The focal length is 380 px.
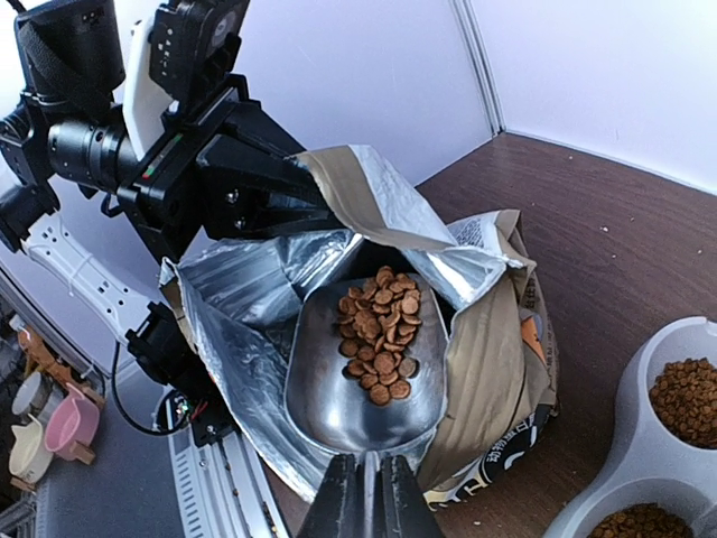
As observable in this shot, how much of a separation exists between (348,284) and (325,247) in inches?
0.92

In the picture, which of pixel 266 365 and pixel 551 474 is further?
pixel 551 474

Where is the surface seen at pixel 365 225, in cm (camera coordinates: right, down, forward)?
(0.1, -1.6, 15.5)

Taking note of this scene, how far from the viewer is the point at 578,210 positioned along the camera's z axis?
49.6cm

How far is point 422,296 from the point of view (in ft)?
0.561

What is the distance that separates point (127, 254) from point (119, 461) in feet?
1.133

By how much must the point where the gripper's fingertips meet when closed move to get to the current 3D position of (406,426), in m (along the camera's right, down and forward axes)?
(0.014, 0.005, 0.040)

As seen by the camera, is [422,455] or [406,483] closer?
[406,483]

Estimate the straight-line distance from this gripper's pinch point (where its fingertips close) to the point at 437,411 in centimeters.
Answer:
4.1

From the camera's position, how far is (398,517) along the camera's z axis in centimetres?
6.3

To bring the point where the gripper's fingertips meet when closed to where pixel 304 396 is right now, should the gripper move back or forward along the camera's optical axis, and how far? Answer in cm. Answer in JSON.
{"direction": "forward", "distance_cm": 4.7}

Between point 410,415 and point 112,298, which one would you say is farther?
point 112,298

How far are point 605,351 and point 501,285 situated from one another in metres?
0.299

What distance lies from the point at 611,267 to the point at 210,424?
0.546m

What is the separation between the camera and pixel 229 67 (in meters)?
0.141

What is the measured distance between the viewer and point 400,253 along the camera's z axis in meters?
0.187

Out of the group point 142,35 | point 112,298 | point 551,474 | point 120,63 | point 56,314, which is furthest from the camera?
point 56,314

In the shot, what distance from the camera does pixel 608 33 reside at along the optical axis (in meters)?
0.432

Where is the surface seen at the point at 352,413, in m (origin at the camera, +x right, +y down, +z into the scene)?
(-0.005, 0.057, 0.140)

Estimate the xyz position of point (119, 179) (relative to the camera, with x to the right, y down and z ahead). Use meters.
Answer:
(-0.132, -0.047, 0.173)

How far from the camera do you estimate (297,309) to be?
194 millimetres

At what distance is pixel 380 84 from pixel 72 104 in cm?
60.0

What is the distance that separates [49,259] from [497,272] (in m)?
0.471

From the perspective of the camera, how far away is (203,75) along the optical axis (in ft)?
0.412

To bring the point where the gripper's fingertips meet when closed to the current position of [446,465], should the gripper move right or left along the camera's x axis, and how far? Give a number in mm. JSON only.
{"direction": "right", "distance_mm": 24}

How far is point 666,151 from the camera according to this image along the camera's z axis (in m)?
0.460

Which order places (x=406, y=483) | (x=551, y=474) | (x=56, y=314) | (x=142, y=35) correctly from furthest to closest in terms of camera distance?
1. (x=56, y=314)
2. (x=551, y=474)
3. (x=142, y=35)
4. (x=406, y=483)
